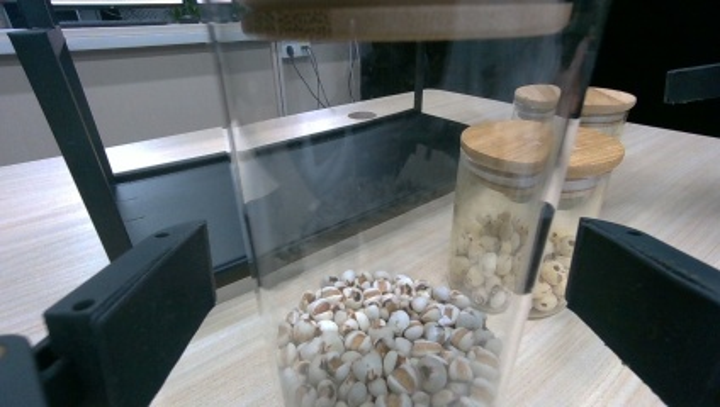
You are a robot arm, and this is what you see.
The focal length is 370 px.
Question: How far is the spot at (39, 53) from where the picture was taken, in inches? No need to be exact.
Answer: I'd say 6 in.

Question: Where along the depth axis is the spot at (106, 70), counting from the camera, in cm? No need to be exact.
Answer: Approximately 159 cm.

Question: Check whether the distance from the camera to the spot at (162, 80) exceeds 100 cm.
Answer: yes

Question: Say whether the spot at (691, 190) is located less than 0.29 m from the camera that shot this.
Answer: no

